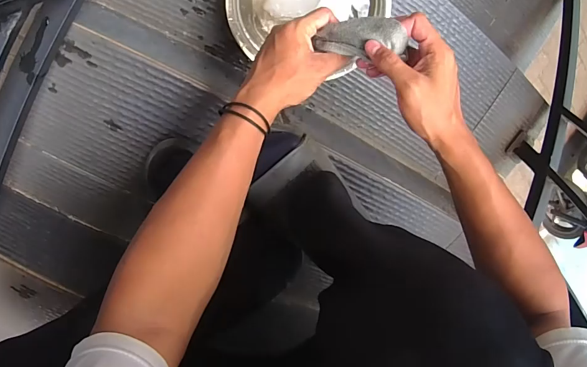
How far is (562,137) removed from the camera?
65.1 centimetres

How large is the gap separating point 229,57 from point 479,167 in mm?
428

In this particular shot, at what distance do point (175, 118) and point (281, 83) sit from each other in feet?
0.624

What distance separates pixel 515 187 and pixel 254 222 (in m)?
2.063

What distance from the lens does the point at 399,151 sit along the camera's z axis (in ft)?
2.387

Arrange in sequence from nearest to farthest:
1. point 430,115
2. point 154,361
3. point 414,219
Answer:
point 154,361 < point 430,115 < point 414,219

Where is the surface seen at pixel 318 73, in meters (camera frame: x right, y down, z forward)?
(0.025, -0.104, 0.355)

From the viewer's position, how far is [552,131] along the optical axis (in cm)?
66.2

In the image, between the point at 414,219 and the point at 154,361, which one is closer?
the point at 154,361

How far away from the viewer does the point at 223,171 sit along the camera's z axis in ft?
1.062

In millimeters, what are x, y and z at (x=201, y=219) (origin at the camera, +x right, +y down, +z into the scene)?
(-75, 30, 309)

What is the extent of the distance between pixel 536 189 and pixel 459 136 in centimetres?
48.8

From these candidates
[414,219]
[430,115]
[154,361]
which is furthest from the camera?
[414,219]

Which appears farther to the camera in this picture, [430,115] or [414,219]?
[414,219]

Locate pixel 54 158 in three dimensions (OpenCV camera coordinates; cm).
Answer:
(-34.7, -3.2, 48.3)

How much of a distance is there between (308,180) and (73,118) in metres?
0.323

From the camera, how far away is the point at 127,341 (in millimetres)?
247

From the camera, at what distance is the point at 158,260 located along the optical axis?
0.287m

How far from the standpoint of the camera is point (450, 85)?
12.40 inches

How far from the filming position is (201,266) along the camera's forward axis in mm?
306

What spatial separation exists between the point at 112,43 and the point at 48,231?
0.303m

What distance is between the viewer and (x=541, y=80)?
5.530 feet
